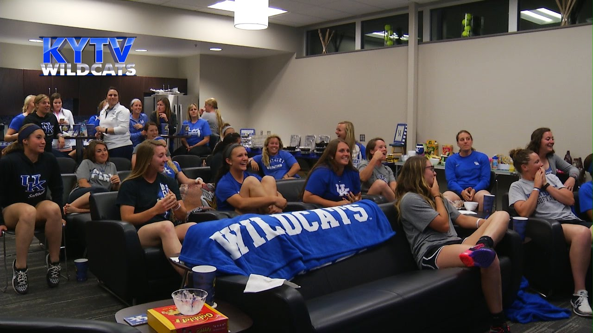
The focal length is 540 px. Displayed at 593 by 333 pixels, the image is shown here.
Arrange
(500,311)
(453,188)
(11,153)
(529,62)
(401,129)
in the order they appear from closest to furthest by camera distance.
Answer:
1. (500,311)
2. (11,153)
3. (453,188)
4. (529,62)
5. (401,129)

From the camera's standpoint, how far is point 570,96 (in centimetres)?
723

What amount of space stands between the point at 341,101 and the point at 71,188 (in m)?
5.96

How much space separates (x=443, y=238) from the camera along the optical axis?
12.1ft

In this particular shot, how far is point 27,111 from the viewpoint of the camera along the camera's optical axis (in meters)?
7.12

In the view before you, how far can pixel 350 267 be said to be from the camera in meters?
3.44

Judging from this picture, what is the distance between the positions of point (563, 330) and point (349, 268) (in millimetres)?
1508

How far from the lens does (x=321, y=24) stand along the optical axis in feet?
34.7

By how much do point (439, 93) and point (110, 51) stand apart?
514 centimetres

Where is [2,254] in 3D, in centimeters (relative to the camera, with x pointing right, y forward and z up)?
(-294, 543, -88)

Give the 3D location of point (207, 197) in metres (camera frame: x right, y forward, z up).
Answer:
(-0.79, 4.83, -0.27)

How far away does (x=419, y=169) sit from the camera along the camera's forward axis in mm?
3732

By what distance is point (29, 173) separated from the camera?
4434 millimetres

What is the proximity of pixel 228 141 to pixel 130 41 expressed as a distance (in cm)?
314

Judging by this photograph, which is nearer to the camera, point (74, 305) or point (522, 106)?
point (74, 305)

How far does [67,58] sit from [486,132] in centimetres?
864

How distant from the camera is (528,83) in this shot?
7660 millimetres

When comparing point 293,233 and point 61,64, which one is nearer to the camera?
point 293,233

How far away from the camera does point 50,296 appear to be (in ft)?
13.8

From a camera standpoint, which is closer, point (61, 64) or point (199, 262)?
point (199, 262)

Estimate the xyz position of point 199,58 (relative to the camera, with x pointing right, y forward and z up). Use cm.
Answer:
(-211, 1188, 236)

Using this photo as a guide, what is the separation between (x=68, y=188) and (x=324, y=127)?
607 centimetres

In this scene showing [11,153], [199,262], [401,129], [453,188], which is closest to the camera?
[199,262]
